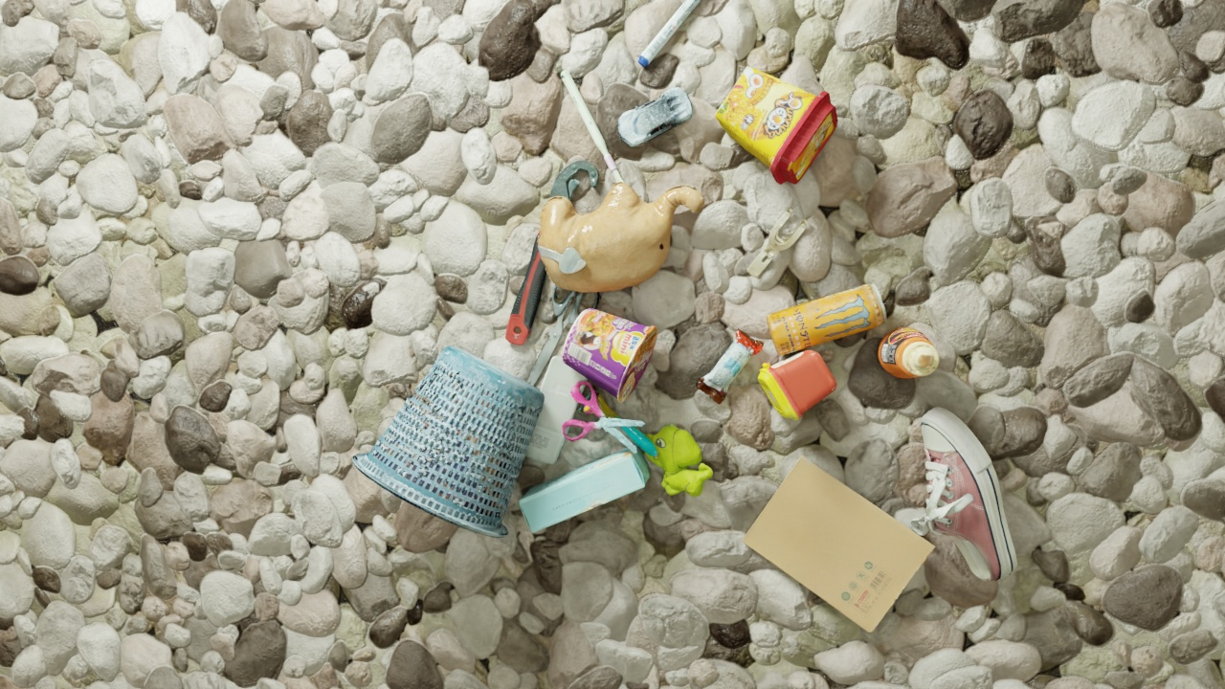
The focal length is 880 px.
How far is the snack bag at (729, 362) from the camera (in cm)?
118.7
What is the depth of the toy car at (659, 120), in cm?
117.3
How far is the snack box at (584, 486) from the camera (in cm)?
120.3
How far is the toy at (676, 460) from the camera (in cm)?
120.4
